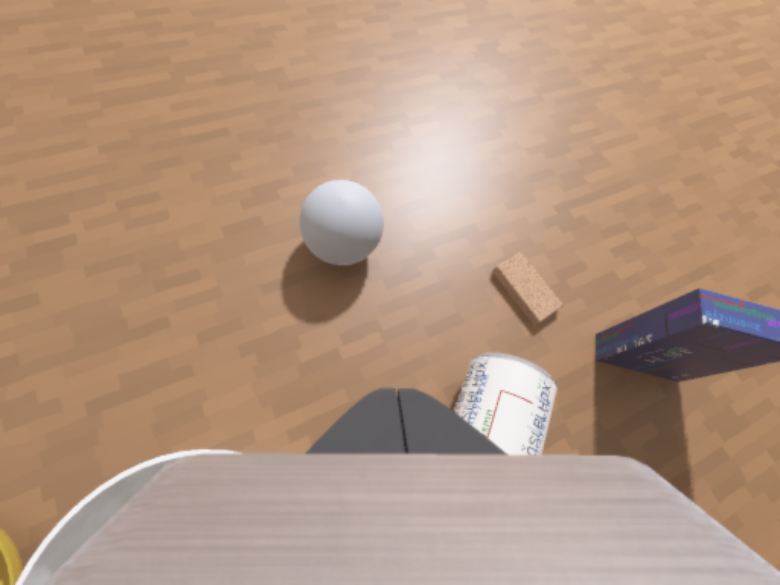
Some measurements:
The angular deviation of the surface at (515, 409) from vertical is 84°.
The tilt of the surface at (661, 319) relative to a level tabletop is 90°.
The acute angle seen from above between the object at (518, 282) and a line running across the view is 56°.
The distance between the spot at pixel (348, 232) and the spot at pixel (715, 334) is 212 mm.
